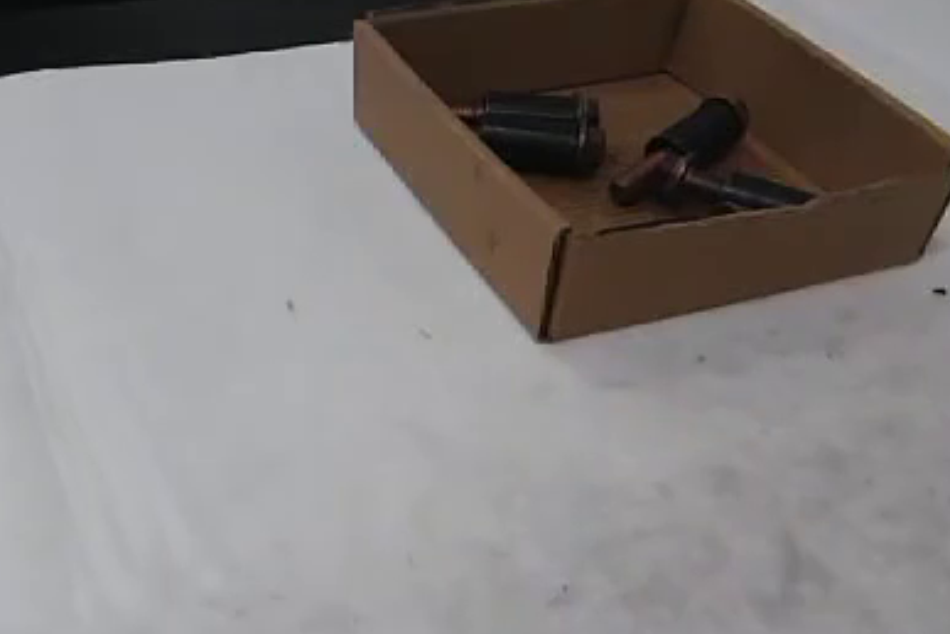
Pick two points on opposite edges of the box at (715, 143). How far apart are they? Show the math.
Physical size ≈ 16.7 cm
Edge pixels: (410, 184), (921, 116)
Apparent size = sqrt((921 - 410)^2 + (184 - 116)^2) = 516 px
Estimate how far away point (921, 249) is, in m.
0.41
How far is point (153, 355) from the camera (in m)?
0.35
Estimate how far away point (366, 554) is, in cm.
29.5
